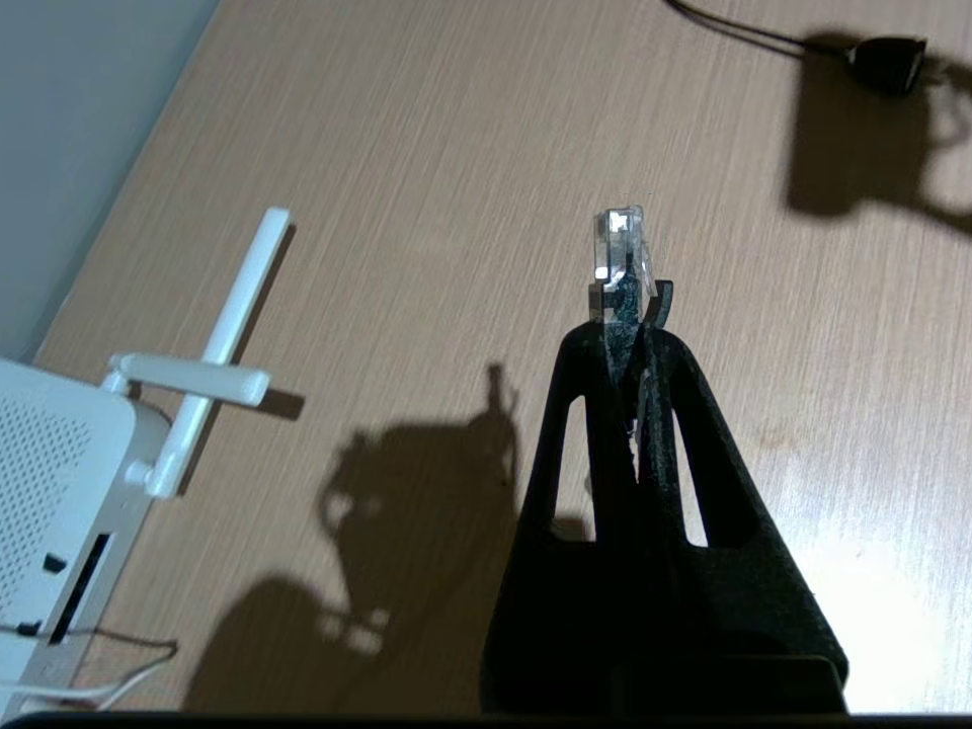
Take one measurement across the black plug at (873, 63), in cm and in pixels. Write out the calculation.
Physical size ~ 3.5 cm
Opposite edges: (847, 61), (920, 69)
Size in the image = sqrt((920 - 847)**2 + (69 - 61)**2) = 73 px
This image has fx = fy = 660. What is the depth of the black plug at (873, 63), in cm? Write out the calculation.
Depth = focal length * physical size / size in the image = 660 * 3.5 / 73 = 31.6 cm
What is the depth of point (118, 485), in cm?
27.1
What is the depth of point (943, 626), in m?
0.279
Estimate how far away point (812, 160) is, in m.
0.334
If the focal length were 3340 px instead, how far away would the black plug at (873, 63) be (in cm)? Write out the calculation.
Depth = focal length * physical size / size in the image = 3340 * 3.5 / 73 = 160.1 cm
